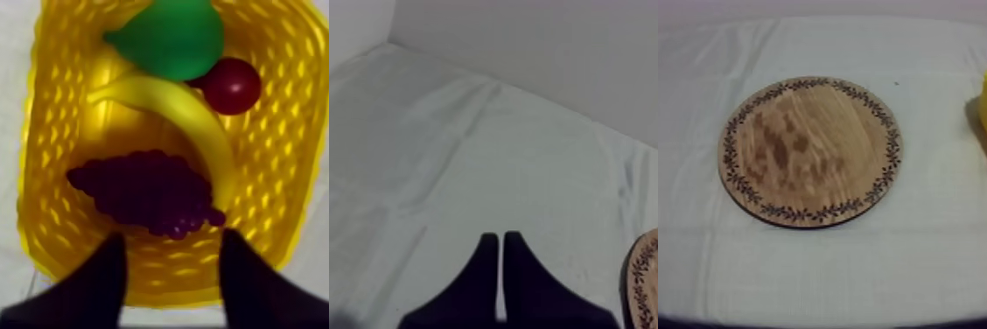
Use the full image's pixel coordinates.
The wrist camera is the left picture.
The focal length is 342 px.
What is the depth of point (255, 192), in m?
0.264
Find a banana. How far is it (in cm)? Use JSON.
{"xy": [180, 109], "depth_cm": 24.7}
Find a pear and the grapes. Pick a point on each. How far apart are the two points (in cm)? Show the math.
Pear: at (171, 36), depth ≈ 21.4 cm
Grapes: at (144, 188), depth ≈ 24.2 cm
Offset in the image plane ≈ 10.4 cm
Depth offset = 24.2 − 21.4 = 2.8 cm
Total distance = √(offset in the image plane² + depth offset²) = √(10.4² + 2.8²) = 10.8 cm
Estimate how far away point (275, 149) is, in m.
0.245
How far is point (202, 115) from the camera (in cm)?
25.0
